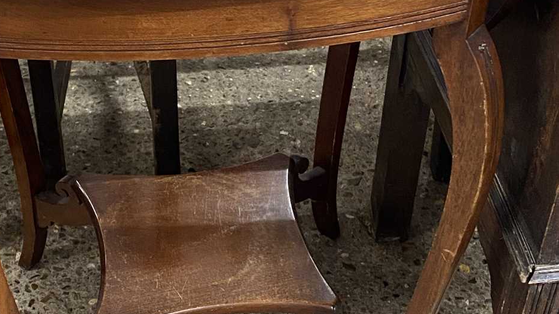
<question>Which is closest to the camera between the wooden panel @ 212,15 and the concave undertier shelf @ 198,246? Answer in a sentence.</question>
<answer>Looking at the wooden panel @ 212,15 and the concave undertier shelf @ 198,246, what sits nearer the lens is the wooden panel.</answer>
